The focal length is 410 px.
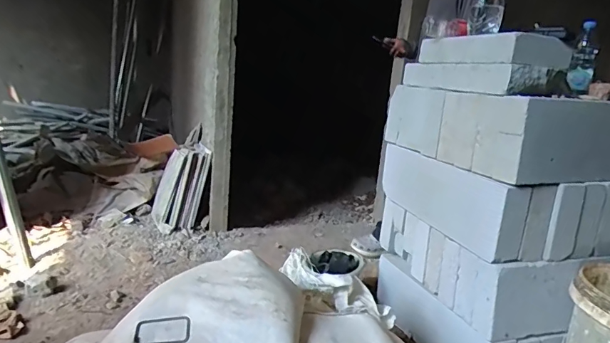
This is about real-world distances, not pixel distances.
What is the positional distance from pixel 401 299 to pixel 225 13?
1351 mm

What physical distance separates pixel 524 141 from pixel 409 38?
1.429m

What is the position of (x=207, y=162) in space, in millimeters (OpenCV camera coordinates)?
(-472, -43, 2002)

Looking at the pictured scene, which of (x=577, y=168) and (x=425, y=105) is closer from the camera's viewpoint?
(x=577, y=168)

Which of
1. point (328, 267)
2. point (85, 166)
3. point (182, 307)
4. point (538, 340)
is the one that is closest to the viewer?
point (182, 307)

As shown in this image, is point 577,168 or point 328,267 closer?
point 577,168

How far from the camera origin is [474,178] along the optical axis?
1064 mm

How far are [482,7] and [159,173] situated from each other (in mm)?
1873

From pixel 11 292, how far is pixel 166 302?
35.28 inches

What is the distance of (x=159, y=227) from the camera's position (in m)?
2.016

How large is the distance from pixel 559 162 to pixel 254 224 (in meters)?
1.587

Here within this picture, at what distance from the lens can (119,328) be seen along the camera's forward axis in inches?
33.18

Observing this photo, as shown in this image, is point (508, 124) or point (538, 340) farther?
point (538, 340)

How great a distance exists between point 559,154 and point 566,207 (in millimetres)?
143

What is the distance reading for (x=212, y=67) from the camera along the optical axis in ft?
6.079

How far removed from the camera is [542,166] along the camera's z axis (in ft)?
3.142

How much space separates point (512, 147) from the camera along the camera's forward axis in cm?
93.9

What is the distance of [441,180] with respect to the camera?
119.5 cm

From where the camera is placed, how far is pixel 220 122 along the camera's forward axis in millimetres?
1937

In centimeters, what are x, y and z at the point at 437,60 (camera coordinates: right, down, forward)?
(38.4, -32.4, 119.8)

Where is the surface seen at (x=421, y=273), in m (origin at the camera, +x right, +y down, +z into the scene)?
(0.367, 0.322, 1.301)

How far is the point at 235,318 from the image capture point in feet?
2.699

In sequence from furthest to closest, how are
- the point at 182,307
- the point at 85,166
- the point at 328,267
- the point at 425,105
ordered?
the point at 85,166 > the point at 328,267 > the point at 425,105 > the point at 182,307
